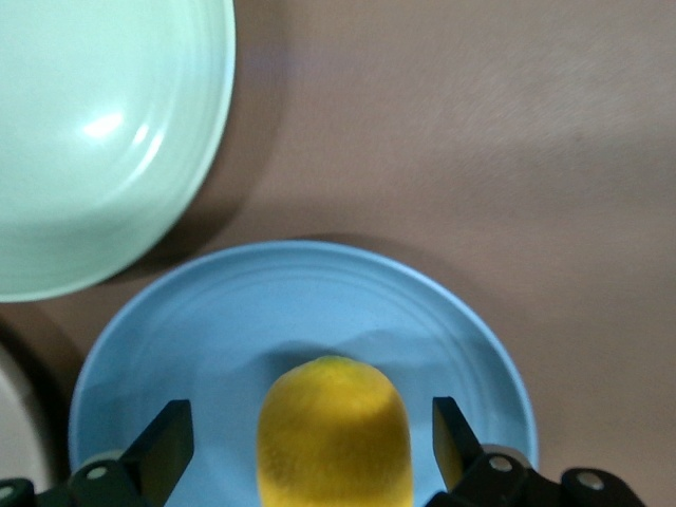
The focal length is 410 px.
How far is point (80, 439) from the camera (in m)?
0.18
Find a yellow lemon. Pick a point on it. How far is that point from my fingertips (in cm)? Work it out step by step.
Where the fingertips would meet: pixel (313, 404), depth ≈ 16.4 cm
Yellow lemon: pixel (334, 433), depth ≈ 13.8 cm
Forward = object depth − fingertip depth = 13.8 − 16.4 = -2.6 cm
Right of the fingertips ≈ 0.9 cm
Down from the fingertips ≈ 0.1 cm
Straight-line distance = √(forward² + right² + down²) = √((-2.6)² + 0.9² + 0.1²) = 2.8 cm
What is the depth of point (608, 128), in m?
0.17
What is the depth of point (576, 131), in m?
0.17
